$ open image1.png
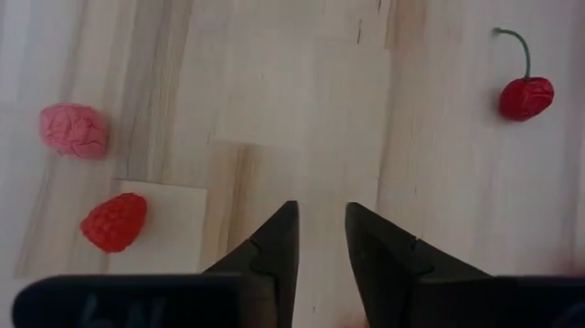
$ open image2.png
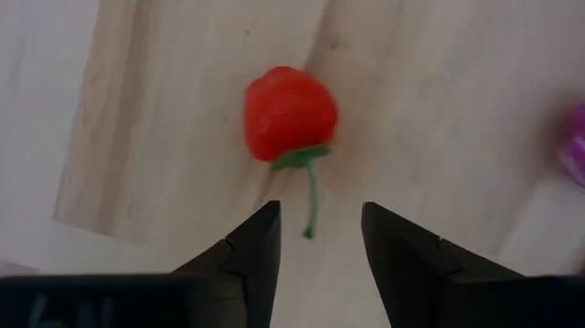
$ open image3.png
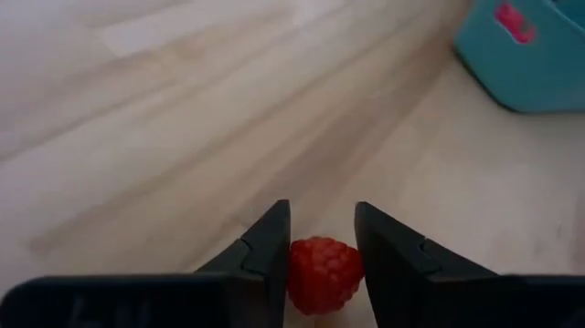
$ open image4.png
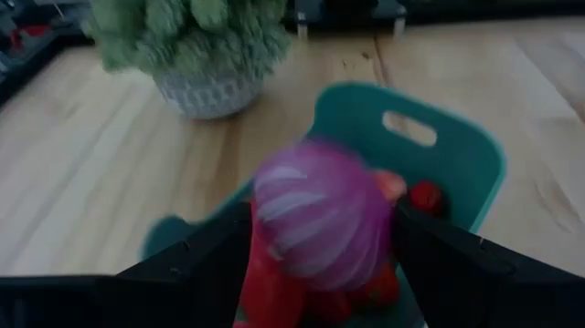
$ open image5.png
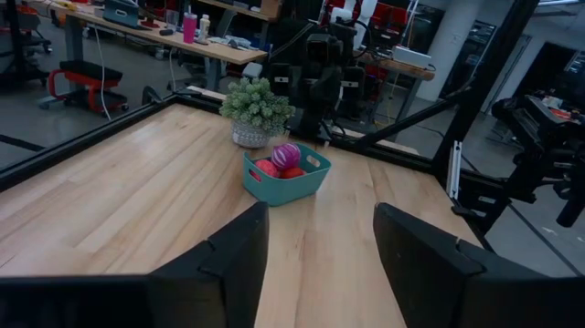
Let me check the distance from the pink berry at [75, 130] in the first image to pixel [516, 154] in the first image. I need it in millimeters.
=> 243mm.
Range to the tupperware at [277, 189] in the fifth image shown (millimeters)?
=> 477mm.
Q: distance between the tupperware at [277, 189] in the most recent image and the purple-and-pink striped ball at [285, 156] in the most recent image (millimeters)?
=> 70mm.
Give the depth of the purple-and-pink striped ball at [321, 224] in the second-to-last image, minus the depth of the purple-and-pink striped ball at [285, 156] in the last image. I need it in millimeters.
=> -424mm.
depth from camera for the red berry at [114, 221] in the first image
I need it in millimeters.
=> 128mm.
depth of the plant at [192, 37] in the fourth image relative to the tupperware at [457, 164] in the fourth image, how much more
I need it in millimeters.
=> 23mm.
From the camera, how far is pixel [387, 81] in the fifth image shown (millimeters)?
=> 3496mm.
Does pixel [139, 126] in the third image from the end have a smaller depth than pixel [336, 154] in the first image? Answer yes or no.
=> Yes.
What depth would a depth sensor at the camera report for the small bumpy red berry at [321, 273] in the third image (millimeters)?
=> 86mm.
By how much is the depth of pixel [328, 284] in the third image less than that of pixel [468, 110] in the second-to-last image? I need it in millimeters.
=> 157mm.
